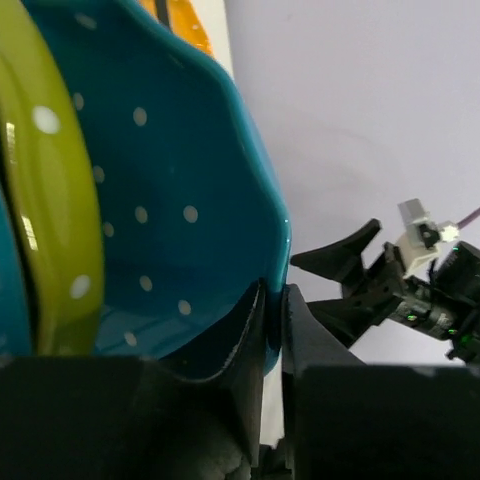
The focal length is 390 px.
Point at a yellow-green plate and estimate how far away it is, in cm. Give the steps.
Position in the image: (58, 200)
Opposite edges: (6, 182), (90, 164)
Apparent span = √((90 − 6)² + (182 − 164)²) = 86 px
Physical span ≈ 2.1 cm
Distance from the camera = focal length × physical span ÷ apparent span = 390 × 2.1 ÷ 86 = 9.5 cm
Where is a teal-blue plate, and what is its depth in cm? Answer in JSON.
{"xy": [174, 200], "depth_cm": 17.1}
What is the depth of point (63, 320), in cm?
10.3
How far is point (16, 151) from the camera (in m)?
0.088
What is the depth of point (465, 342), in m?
0.458
